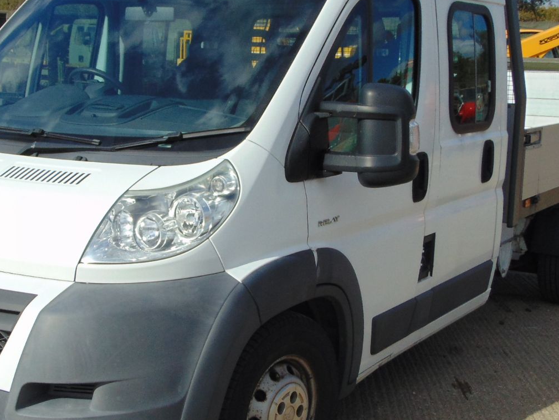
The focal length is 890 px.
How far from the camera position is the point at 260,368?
122 inches

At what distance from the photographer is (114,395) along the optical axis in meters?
2.76

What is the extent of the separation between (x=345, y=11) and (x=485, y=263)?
1970mm

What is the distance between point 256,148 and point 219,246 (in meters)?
0.39

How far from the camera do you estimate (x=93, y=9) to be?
13.0ft

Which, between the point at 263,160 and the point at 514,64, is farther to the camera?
the point at 514,64

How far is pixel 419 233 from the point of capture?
161 inches

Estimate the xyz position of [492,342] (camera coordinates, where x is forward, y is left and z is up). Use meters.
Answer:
(5.78, -1.36, -0.85)

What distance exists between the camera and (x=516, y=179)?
5105 millimetres

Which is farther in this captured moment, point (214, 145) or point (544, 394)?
point (544, 394)

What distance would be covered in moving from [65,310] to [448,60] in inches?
91.6

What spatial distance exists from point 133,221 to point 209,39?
0.95m

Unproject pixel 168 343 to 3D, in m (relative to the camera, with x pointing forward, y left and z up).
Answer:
(2.78, 0.35, -0.42)

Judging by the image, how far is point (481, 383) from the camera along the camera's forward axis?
16.4 feet

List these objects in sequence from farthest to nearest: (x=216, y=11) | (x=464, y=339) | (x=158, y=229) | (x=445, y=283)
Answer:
(x=464, y=339) → (x=445, y=283) → (x=216, y=11) → (x=158, y=229)

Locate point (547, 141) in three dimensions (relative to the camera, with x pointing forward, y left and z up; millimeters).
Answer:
(5620, -1648, 424)

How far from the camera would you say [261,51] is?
338 cm

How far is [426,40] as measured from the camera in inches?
160

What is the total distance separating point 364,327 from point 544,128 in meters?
2.52

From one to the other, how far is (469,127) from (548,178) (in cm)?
143

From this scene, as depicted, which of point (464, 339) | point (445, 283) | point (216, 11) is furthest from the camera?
point (464, 339)

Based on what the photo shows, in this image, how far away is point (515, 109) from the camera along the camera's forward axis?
5134 mm

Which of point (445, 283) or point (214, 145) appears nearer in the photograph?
point (214, 145)
